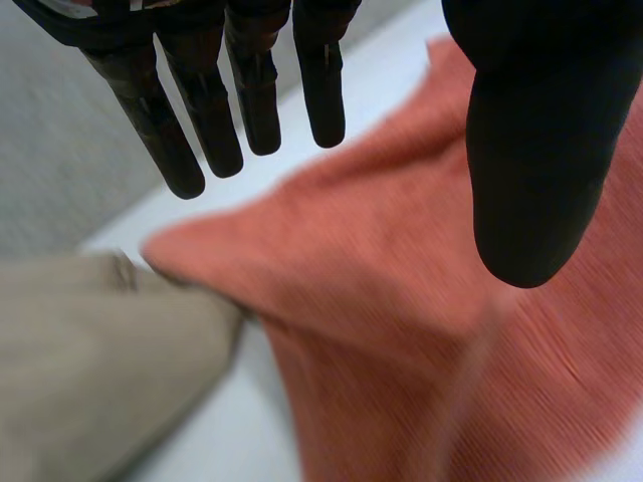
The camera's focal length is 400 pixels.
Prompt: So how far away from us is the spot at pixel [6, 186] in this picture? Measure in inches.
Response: 21.0 in

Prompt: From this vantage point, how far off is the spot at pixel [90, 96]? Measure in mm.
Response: 554 mm

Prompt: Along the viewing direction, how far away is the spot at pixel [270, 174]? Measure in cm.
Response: 50.7 cm

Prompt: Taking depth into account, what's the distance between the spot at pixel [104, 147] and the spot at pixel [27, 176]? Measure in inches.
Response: 4.2 in

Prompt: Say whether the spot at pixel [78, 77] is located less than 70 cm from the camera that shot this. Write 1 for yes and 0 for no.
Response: 1

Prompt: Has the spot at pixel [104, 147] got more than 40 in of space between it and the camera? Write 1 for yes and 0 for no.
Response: 0

